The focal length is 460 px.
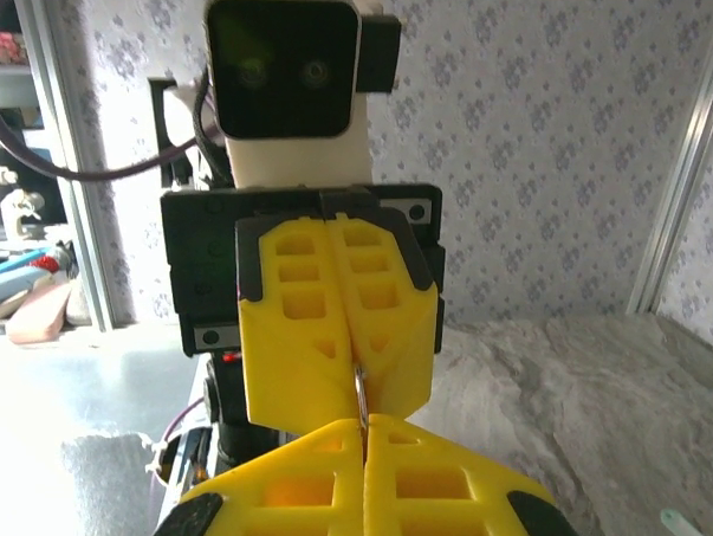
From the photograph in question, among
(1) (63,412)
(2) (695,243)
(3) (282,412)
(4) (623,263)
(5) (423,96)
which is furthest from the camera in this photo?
(4) (623,263)

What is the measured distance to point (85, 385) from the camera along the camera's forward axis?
0.64 meters

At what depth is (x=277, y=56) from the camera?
0.13m

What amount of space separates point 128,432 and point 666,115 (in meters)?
0.97

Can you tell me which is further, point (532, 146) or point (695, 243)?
point (695, 243)

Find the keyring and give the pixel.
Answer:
(361, 394)

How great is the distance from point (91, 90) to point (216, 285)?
637mm

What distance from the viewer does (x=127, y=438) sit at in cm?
55.9

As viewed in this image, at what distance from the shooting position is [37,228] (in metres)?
1.09

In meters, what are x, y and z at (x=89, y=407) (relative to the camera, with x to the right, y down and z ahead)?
(-0.352, 0.184, 0.606)

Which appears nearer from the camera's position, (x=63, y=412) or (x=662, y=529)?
(x=662, y=529)

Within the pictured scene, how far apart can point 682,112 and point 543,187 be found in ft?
0.89

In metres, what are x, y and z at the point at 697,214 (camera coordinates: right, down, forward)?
(0.619, -0.097, 0.828)

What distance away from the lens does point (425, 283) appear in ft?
0.39

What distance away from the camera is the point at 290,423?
0.11m

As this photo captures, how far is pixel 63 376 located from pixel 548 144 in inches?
33.01

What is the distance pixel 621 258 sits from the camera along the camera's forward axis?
89.9 centimetres

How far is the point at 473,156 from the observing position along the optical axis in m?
0.77
